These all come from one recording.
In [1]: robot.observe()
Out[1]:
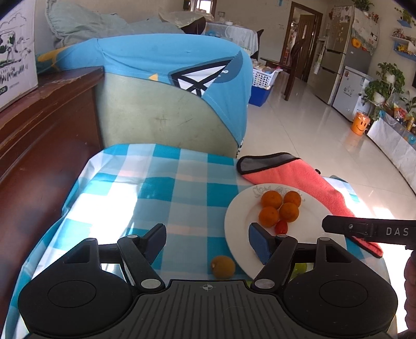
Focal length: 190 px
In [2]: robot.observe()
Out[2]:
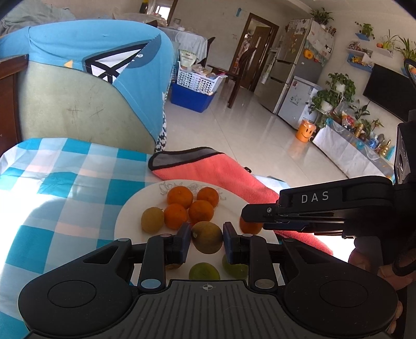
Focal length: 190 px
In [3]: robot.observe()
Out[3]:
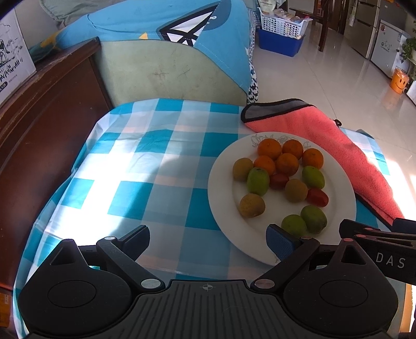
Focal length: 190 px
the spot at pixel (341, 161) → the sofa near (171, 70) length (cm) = 33.7
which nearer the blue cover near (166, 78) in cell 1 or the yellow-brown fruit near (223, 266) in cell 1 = yellow-brown fruit
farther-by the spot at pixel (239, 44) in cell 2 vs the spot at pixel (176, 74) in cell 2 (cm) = 219.7
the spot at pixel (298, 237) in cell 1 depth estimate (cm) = 26.4
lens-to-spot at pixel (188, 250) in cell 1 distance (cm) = 23.7
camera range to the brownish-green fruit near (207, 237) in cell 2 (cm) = 13.4
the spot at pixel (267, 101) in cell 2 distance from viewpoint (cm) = 305.1
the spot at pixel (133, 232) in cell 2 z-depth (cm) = 19.7
